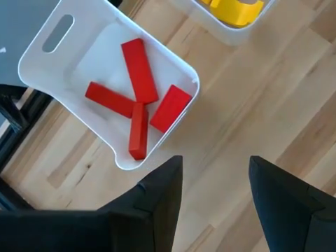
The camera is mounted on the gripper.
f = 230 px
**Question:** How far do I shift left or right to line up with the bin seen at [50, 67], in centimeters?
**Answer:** left: 21.2 centimeters

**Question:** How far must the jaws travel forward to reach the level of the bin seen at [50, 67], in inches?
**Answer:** 8.5 inches

